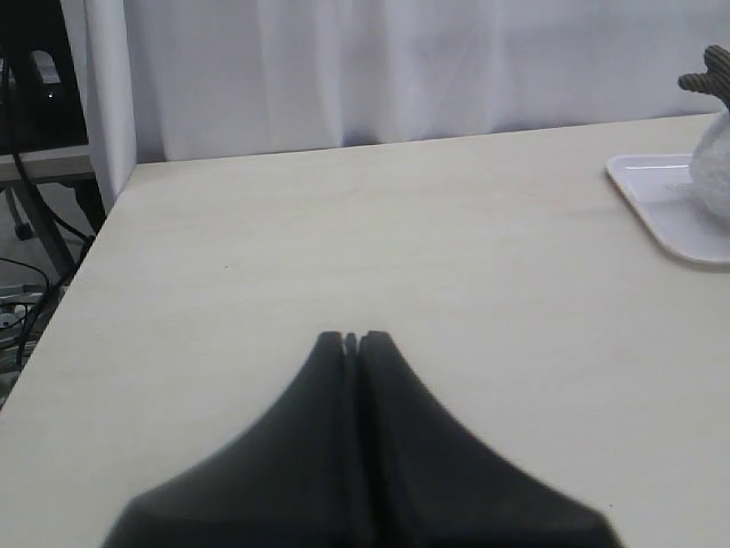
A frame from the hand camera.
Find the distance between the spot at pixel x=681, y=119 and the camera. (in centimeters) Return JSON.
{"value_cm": 67.4}
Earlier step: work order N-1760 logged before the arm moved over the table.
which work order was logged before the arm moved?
N-1760
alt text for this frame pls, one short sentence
A dark gripper over a mostly bare pale table, with a white tray at the right edge.
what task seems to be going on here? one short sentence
It looks like a tabletop manipulation task, but the exact goal isn't clear from this frame.
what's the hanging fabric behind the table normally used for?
screening off what's behind it
